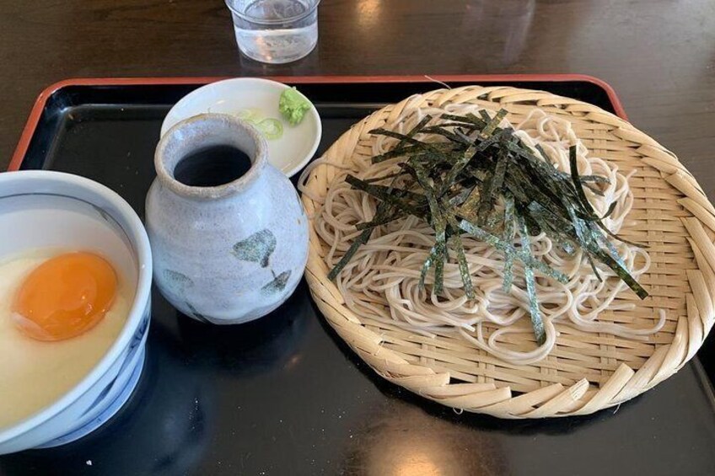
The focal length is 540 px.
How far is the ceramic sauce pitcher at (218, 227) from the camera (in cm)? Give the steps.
Opposite edges: (222, 113), (222, 325)
Actual size ≈ 9.6 cm
Size in pixels = 325 - 113 = 212 px
Depth = focal length × actual size / size in pixels = 540 × 9.6 / 212 = 24.5 cm
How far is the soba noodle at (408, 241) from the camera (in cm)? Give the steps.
Opposite edges: (302, 193), (632, 193)
Actual size ≈ 18.6 cm
Size in pixels = 632 - 302 = 330 px
Depth = focal length × actual size / size in pixels = 540 × 18.6 / 330 = 30.4 cm
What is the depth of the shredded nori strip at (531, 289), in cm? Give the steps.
Opposite edges: (523, 219), (543, 343)
Actual size ≈ 6.7 cm
Size in pixels = √((543 - 523)² + (343 - 219)²) = 126 px
Depth = focal length × actual size / size in pixels = 540 × 6.7 / 126 = 28.7 cm
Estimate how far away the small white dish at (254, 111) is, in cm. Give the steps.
Opposite edges: (172, 105), (317, 149)
Actual size ≈ 10.7 cm
Size in pixels = √((317 - 172)² + (149 - 105)²) = 152 px
Depth = focal length × actual size / size in pixels = 540 × 10.7 / 152 = 38.0 cm
